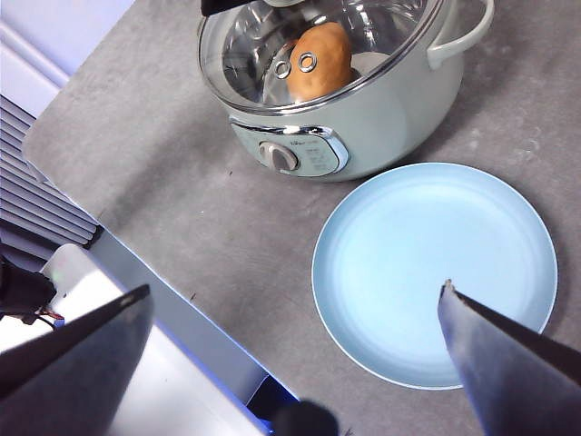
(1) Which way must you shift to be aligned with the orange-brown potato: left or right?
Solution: right
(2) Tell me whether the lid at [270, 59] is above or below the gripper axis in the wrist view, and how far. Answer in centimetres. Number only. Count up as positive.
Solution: 7.0
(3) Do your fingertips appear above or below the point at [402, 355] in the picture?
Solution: above
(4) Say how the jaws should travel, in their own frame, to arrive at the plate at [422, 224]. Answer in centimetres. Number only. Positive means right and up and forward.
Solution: (11.9, -7.5, 24.4)
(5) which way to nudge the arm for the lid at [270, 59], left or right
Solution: left
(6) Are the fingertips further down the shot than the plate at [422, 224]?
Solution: yes
